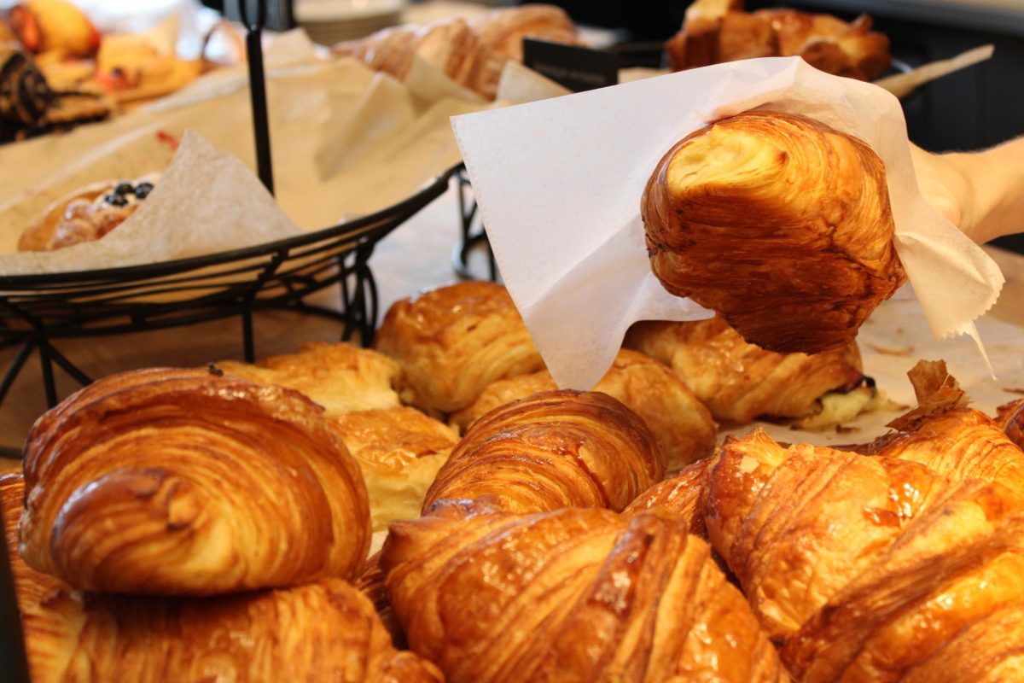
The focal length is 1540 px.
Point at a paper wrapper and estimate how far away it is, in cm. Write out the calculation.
Pixel: (608, 168)
Edges: (481, 205), (981, 250)
Span in pixels = sqrt((981 - 481)^2 + (250 - 205)^2) = 502 px
True span: about 19.0 cm
Depth = focal length * true span / span in pixels = 1540 * 19.0 / 502 = 58.3 cm
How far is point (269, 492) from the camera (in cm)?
42.5
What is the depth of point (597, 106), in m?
0.574
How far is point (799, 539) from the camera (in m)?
0.449
